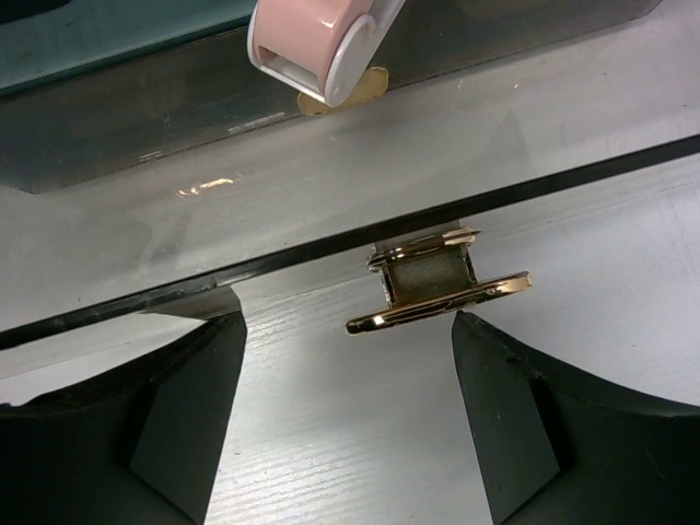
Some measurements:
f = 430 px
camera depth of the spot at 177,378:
9.3 centimetres.
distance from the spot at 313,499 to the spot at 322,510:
0.7 centimetres.
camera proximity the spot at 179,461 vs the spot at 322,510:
The spot at 179,461.
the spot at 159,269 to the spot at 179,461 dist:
14.8 centimetres.
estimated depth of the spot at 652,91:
22.1 centimetres.
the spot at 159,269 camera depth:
22.3 centimetres.
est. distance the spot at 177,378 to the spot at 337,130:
16.5 centimetres.
